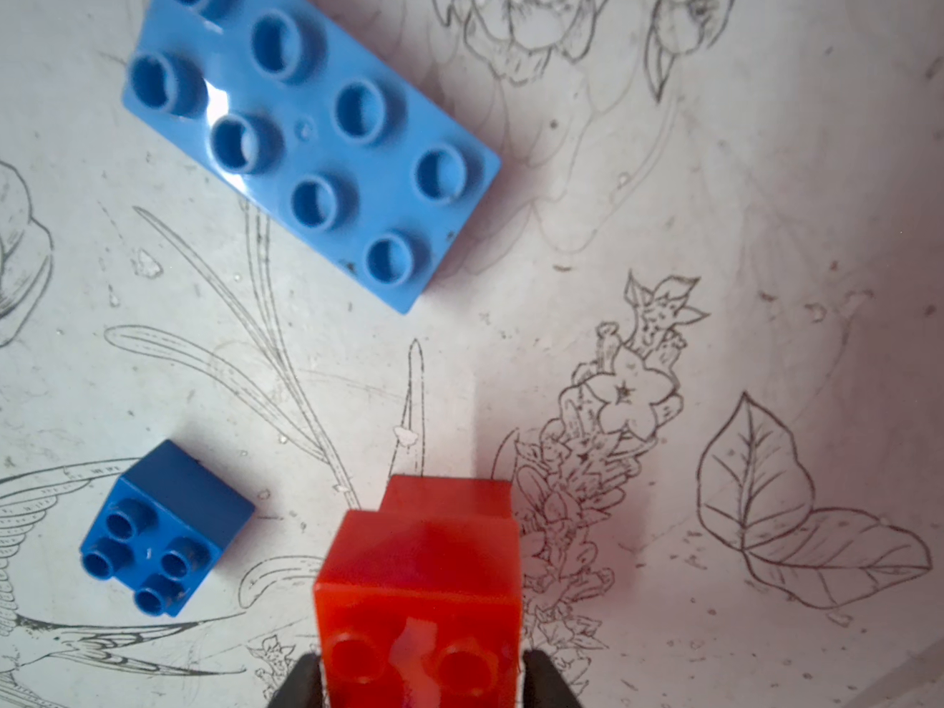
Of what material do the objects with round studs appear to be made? They appear to be made of plastic.
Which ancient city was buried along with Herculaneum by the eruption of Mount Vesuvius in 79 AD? Pompeii
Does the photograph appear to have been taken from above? Yes, the scene appears to be viewed from above.
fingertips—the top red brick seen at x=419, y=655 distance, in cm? 2.3
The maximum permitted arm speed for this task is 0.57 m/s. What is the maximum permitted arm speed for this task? 0.57 m/s
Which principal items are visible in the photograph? Blue toy bricks, red toy brick pieces, dark gripper tips, and a surface with plant drawings
